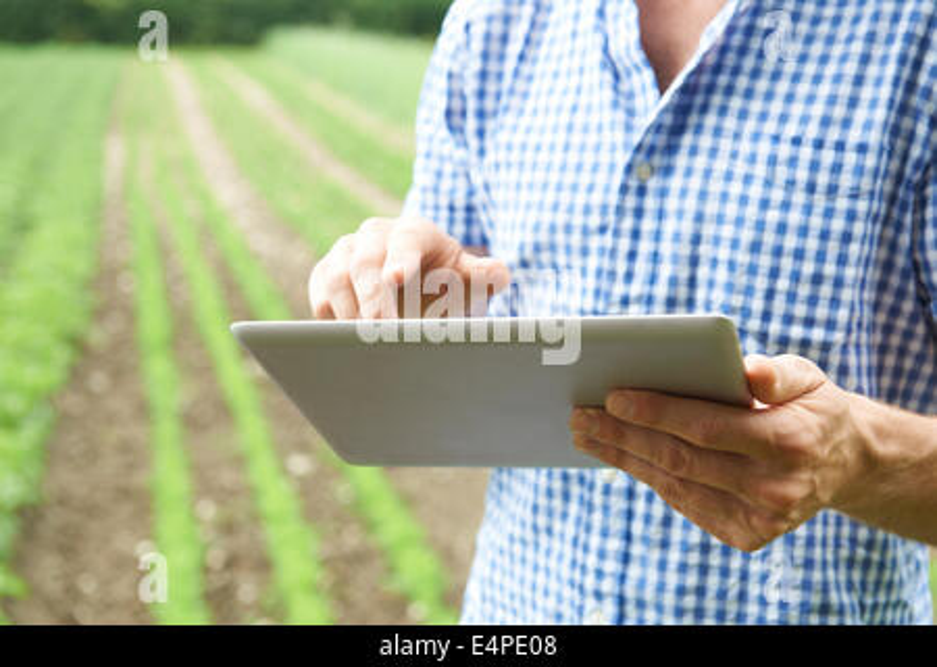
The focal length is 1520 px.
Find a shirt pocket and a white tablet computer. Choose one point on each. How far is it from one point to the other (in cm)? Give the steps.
Shirt pocket: pixel (808, 240), depth ≈ 83.4 cm
White tablet computer: pixel (486, 382), depth ≈ 75.3 cm
Difference in the image plane ≈ 19.3 cm
Depth difference = 83.4 − 75.3 = 8.1 cm
Total distance = √(difference in the image plane² + depth difference²) = √(19.3² + 8.1²) = 20.9 cm
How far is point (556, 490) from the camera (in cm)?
89.8
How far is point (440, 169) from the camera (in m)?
0.956
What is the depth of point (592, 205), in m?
0.883
